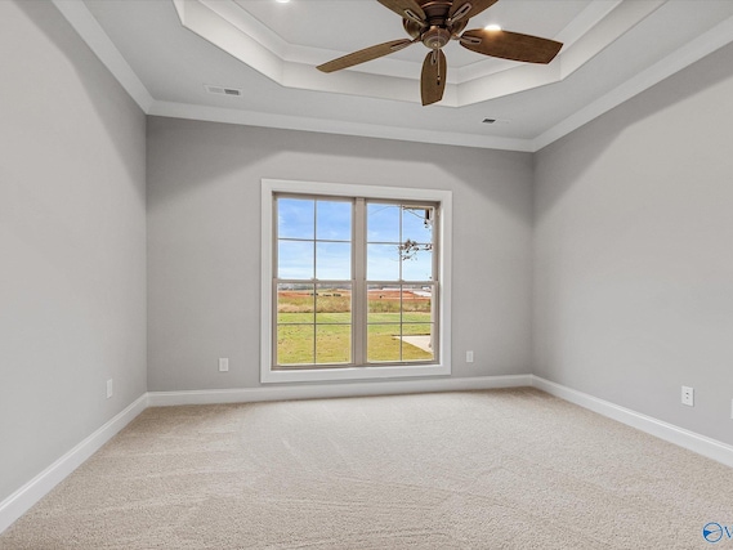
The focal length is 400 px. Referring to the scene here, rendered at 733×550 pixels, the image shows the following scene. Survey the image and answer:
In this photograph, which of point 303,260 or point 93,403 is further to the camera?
point 303,260

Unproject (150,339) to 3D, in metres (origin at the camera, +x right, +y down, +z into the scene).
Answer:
(-1.91, 0.57, 3.59)

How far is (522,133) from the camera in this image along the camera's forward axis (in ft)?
13.9

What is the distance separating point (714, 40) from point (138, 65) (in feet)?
12.7

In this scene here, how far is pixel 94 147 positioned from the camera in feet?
8.63

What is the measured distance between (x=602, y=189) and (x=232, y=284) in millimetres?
3380

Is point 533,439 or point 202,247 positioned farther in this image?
point 202,247

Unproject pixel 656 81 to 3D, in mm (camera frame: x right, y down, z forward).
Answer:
(2121, -1413, 2951)

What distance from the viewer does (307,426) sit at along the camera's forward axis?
3.13 m

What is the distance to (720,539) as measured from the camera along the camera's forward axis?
1.74 m

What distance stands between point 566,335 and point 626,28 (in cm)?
256

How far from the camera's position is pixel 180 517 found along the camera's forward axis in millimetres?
1905

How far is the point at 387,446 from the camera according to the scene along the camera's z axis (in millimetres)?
2751

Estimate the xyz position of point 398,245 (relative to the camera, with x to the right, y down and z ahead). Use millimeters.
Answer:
(340, -313, 4272)

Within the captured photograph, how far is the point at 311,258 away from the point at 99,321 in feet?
6.18

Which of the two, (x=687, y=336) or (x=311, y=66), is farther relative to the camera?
(x=311, y=66)

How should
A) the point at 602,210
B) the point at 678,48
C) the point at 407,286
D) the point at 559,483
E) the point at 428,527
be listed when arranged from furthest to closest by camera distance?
the point at 407,286 → the point at 602,210 → the point at 678,48 → the point at 559,483 → the point at 428,527

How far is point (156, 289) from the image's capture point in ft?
11.8

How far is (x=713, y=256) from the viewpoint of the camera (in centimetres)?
258

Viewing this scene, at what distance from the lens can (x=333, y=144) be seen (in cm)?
398

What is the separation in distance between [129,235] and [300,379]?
1924mm

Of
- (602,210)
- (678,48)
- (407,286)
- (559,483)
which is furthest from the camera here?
(407,286)

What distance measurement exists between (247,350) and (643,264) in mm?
3379
